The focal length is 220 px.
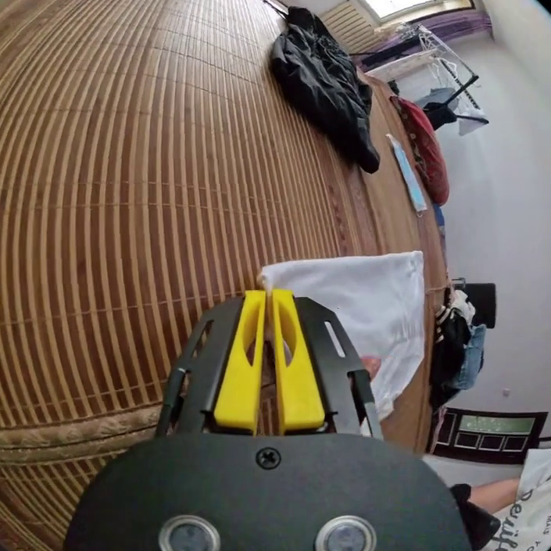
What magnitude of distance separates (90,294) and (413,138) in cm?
133.4

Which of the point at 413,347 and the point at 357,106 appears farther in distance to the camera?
the point at 413,347

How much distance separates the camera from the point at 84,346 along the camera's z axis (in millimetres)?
115

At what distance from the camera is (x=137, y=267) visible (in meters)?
0.150

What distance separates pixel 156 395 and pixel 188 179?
0.192m

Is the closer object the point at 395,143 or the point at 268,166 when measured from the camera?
the point at 268,166

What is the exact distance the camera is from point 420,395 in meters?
0.747

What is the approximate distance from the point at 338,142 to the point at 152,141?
1.182ft

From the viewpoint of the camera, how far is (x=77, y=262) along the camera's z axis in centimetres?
12.0

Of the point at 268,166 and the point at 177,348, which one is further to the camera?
the point at 268,166

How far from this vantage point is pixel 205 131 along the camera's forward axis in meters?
0.204

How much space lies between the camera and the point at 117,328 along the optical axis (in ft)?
0.443

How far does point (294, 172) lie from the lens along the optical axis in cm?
29.2

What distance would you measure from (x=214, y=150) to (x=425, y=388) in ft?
3.801

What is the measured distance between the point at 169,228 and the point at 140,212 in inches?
1.12

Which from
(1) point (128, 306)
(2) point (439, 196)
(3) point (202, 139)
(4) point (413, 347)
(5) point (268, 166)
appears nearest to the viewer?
(1) point (128, 306)

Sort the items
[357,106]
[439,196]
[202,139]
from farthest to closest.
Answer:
[439,196], [357,106], [202,139]

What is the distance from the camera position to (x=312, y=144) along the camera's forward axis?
0.339 m

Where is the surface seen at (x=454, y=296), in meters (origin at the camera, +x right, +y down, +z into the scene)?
(1.074, 0.107, 1.061)

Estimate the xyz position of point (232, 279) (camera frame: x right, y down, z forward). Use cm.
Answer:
(-4.1, 0.3, 20.6)

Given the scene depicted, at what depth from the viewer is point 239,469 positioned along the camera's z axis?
0.133 ft

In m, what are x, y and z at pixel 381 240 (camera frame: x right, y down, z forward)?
(0.247, -0.084, 0.476)

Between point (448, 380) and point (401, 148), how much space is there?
1.114 m
